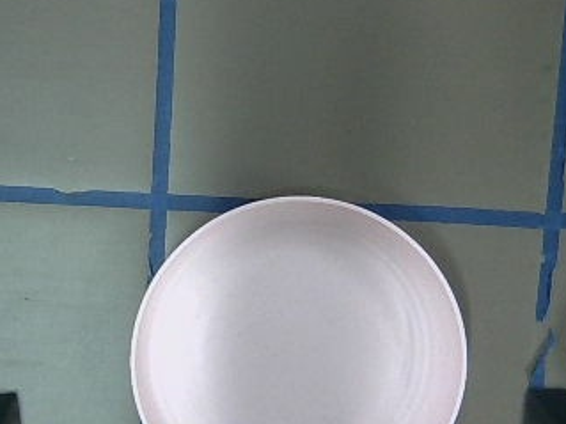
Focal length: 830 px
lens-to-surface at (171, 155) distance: 49.7 cm
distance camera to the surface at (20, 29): 48.1 cm
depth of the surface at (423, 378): 51.2 cm
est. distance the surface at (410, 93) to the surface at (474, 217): 8.5 cm
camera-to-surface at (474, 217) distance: 51.7 cm
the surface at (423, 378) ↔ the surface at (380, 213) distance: 10.3 cm
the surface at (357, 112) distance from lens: 50.4 cm
